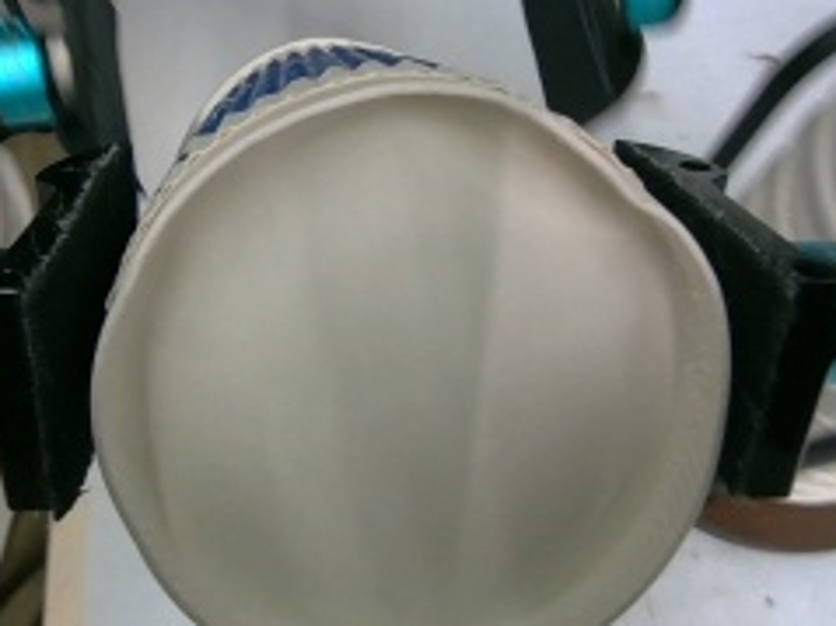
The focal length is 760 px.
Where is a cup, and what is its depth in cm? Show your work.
Position in the image: (407, 396)
Opposite edges: (121, 275), (702, 498)
Span in the image = sqrt((702 - 121)**2 + (498 - 275)**2) = 622 px
Real span ~ 6.4 cm
Depth = focal length * real span / span in the image = 760 * 6.4 / 622 = 7.8 cm
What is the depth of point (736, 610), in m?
0.213
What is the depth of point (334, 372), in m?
0.075
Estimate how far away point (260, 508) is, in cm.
8.0
